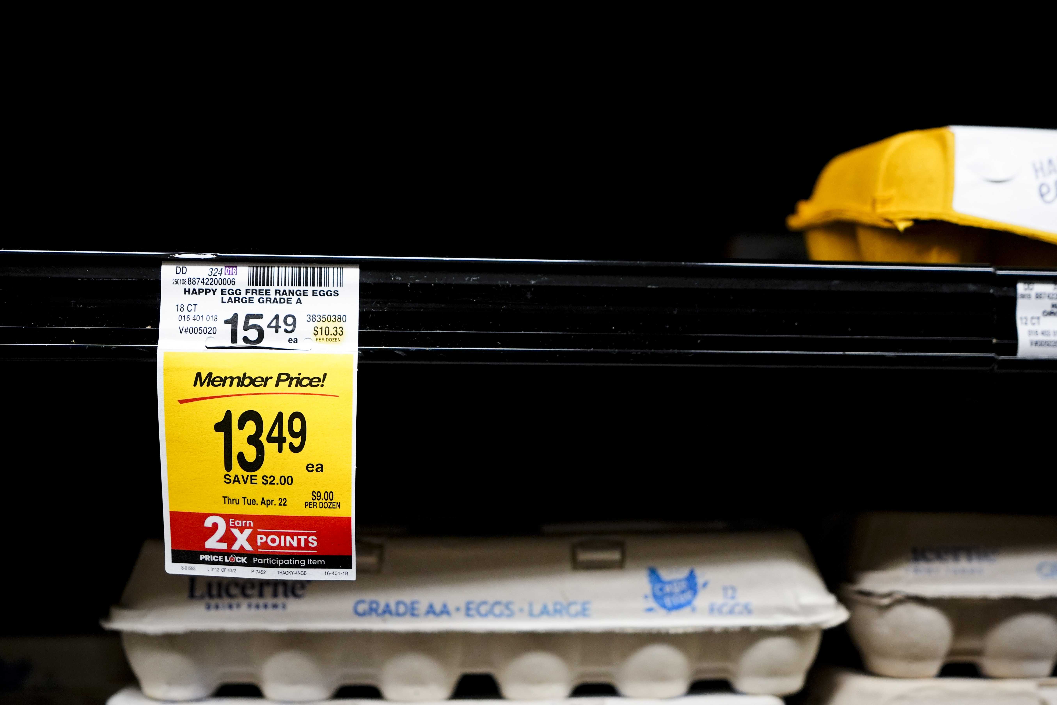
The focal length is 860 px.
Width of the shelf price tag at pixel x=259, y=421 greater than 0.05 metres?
Yes.
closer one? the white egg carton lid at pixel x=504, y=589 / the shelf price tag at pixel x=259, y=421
The shelf price tag is nearer.
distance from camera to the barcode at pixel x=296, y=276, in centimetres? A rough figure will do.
It's 30 centimetres away.
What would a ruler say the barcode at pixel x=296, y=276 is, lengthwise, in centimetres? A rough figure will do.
I'd say 3 centimetres.
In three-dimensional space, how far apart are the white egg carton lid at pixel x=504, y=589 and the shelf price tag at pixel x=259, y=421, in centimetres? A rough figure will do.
The distance is about 13 centimetres.
